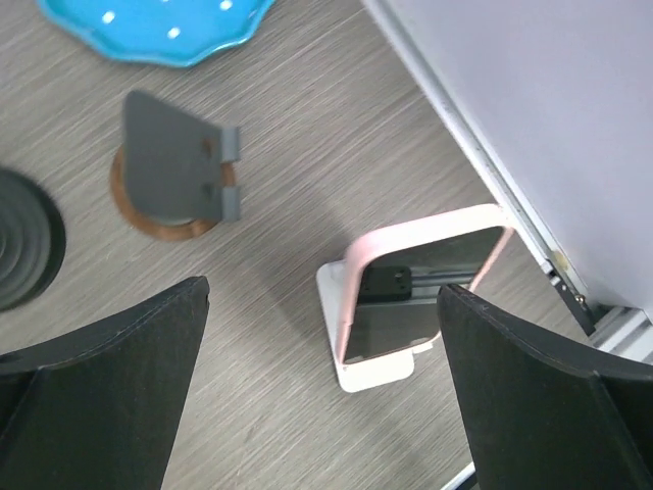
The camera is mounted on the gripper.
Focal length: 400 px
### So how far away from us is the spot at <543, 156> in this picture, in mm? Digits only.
353

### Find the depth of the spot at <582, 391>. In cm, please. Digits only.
6.5

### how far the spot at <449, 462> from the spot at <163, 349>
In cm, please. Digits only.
32.8

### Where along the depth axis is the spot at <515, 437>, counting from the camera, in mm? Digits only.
88

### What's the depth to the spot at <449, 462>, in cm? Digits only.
35.2

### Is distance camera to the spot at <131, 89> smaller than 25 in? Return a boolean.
True

